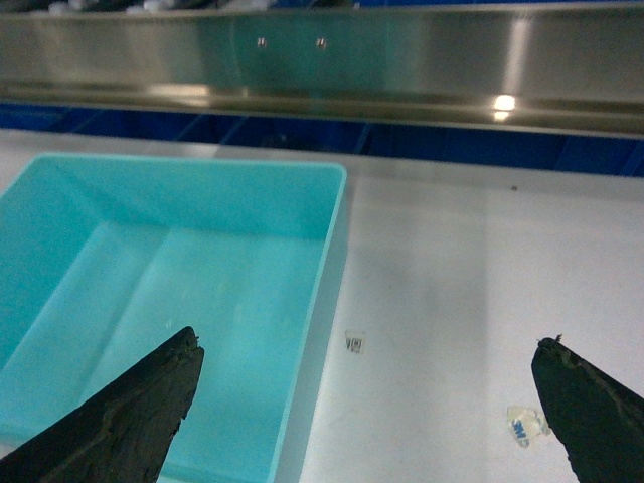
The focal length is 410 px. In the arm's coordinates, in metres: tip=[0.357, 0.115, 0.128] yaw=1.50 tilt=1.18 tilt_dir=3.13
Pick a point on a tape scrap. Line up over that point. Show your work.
Tape scrap: pixel (523, 428)
Where the gripper would land: (391, 482)
Offset right in the image ≈ 0.100 m
Offset up in the image ≈ 0.035 m
Image right, in the arm's axes = (cos(yaw), sin(yaw)) = (cos(1.50), sin(1.50)) = (0.071, 0.997)
Image up, in the arm's axes = (-sin(yaw), cos(yaw)) = (-0.997, 0.071)
Move = offset right × image right + offset up × image up = 0.100 × (0.071, 0.997) + 0.035 × (-0.997, 0.071) = (-0.028, 0.102) m
Goal = tip + move = (0.357, 0.115) + (-0.028, 0.102) = (0.329, 0.217) m
Distance to move = √((-0.028)² + 0.102²) = 0.106 m
Lined up to begin with (within 0.02 m)? 0.106 ≥ 0.02, so no
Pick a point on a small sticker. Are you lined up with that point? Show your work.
Small sticker: pixel (354, 343)
Where the gripper would land: (391, 482)
Offset right in the image ≈ -0.023 m
Offset up in the image ≈ 0.105 m
Image right, in the arm's axes = (cos(yaw), sin(yaw)) = (cos(1.50), sin(1.50)) = (0.071, 0.997)
Image up, in the arm's axes = (-sin(yaw), cos(yaw)) = (-0.997, 0.071)
Move = offset right × image right + offset up × image up = -0.023 × (0.071, 0.997) + 0.105 × (-0.997, 0.071) = (-0.106, -0.015) m
Goal = tip + move = (0.357, 0.115) + (-0.106, -0.015) = (0.251, 0.100) m
Distance to move = √((-0.106)² + (-0.015)²) = 0.107 m
Lined up (within 0.02 m)? 0.107 ≥ 0.02, so no
